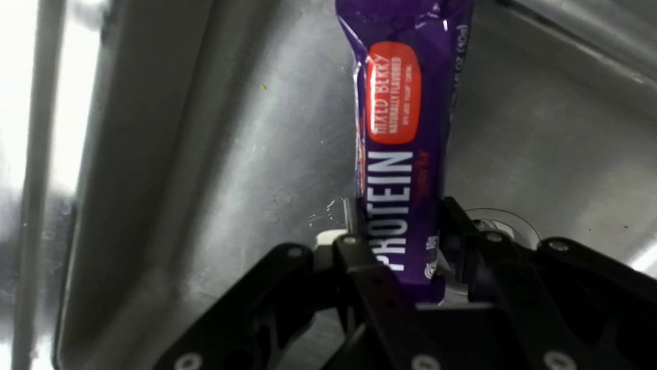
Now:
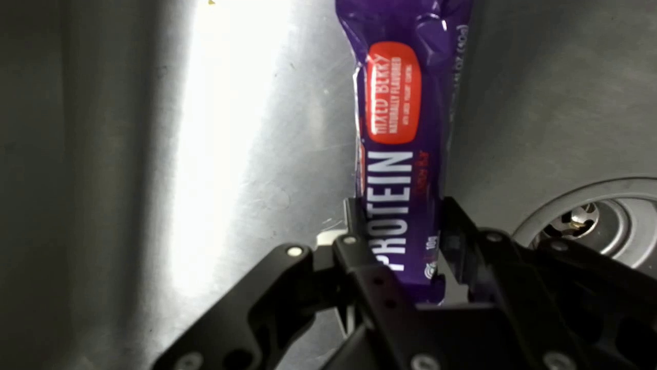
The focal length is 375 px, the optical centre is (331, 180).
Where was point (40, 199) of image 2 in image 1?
[152, 187]
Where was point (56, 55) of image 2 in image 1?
[178, 111]
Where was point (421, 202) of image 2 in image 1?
moved
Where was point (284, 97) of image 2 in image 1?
[297, 142]
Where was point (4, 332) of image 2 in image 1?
[119, 262]
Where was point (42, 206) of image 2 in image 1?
[151, 191]
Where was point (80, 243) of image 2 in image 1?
[159, 214]
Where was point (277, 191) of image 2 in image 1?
[285, 194]
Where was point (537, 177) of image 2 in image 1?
hidden
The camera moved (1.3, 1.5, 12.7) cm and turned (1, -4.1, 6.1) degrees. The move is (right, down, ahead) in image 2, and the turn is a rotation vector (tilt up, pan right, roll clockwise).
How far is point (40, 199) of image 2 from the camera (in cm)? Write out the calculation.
Match in image 1: (152, 187)
Lens distortion: small
Corrected for the turn = (152, 187) rotated by (-1, 4.1, -6.1) degrees = (186, 210)
Parallax in x = 186 - 40 = 146 px
Pixels from centre = 186 - 331 = -145 px
Depth = (focal length · move right - pixels from centre · move ahead) / parallax = (375 · 1.3 - (-145) · 12.7) / 146 = (487.5 - (-1841.5)) / 146 = 2329 / 146 = 16.0 cm
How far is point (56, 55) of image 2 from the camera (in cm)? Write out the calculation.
Match in image 1: (178, 111)
Lens distortion: small
Corrected for the turn = (178, 111) rotated by (-1, 4.1, -6.1) degrees = (203, 134)
Parallax in x = 203 - 56 = 147 px
Pixels from centre = 203 - 331 = -128 px
Depth = (focal length · move right - pixels from centre · move ahead) / parallax = (375 · 1.3 - (-128) · 12.7) / 147 = (487.5 - (-1625.6)) / 147 = 2113.1 / 147 = 14.4 cm
